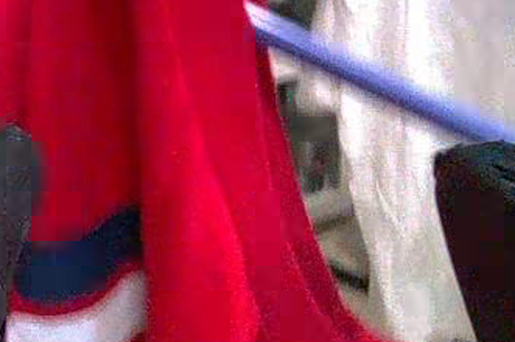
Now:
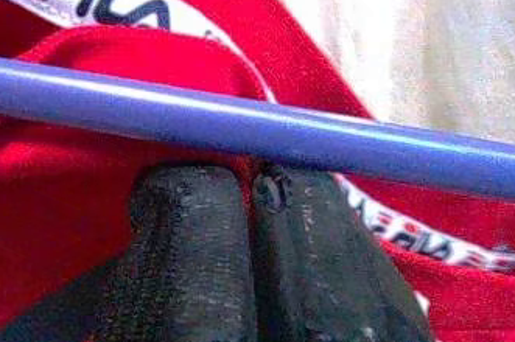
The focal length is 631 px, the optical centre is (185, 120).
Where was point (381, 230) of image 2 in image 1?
hidden
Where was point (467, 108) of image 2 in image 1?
hidden
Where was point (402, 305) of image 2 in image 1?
on the gripper
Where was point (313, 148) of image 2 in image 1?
moved
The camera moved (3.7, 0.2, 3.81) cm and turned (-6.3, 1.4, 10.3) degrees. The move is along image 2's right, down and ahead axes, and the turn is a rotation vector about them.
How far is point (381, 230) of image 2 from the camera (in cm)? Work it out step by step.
In image 1: hidden, so can't triangulate
Estimated depth ~ 12.5 cm
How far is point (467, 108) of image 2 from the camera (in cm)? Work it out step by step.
In image 1: hidden, so can't triangulate
Estimated depth ~ 71.0 cm
